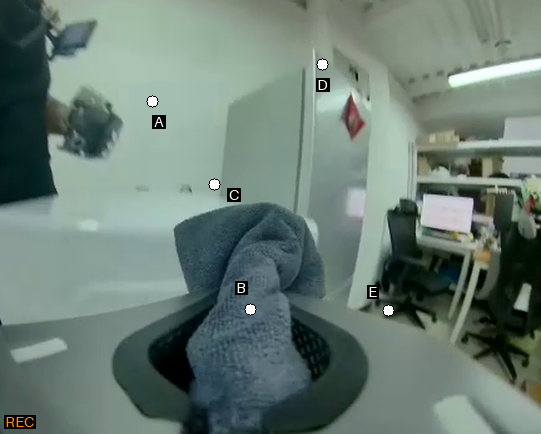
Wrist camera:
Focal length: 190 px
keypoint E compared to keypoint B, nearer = Keypoint B.
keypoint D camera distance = 51 cm.
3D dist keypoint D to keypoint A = 83 cm.
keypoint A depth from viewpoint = 75 cm.
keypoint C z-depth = 99 cm.
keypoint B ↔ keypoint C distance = 99 cm.
